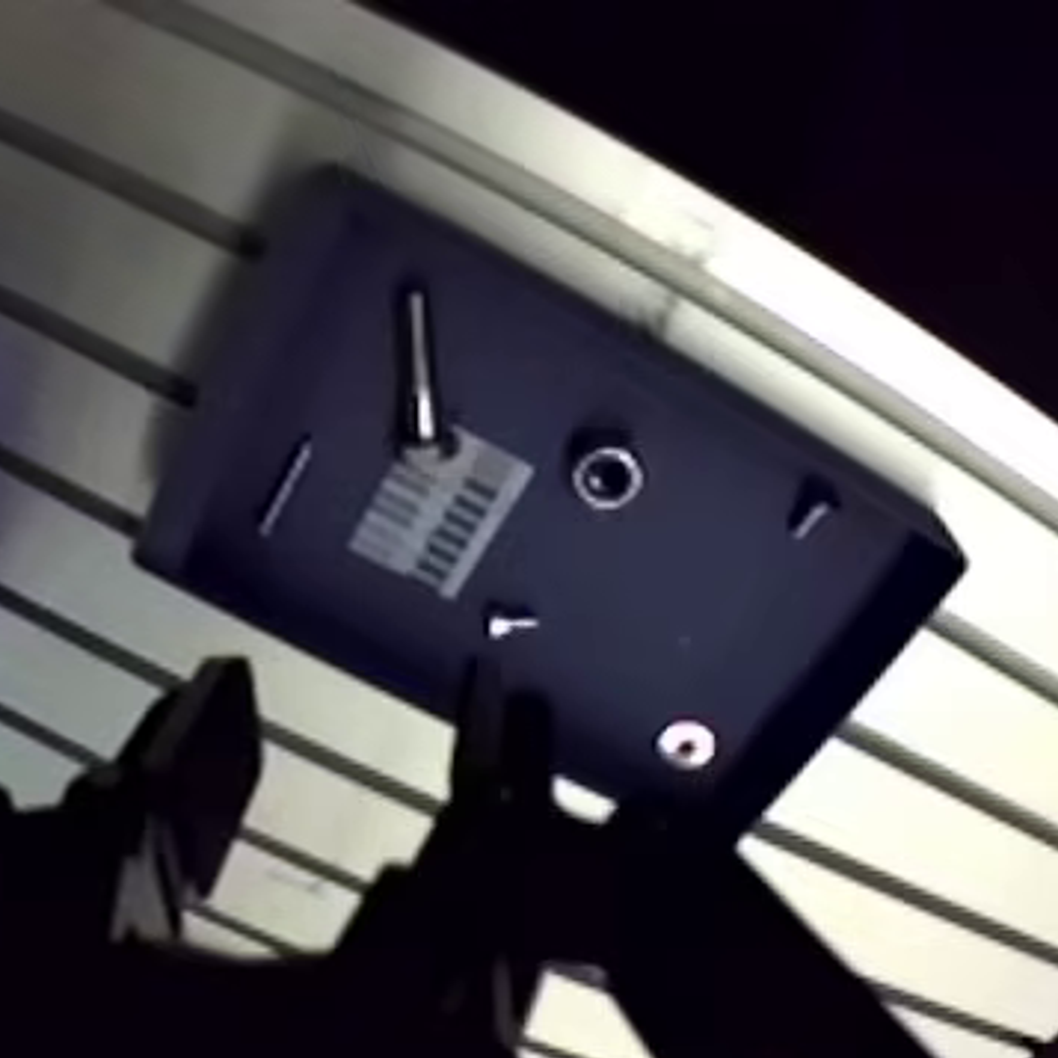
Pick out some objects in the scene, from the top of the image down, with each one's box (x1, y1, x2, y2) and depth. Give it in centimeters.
1. black tray: [136, 172, 963, 833], 34.5 cm
2. small metal screw: [788, 480, 842, 542], 32.5 cm

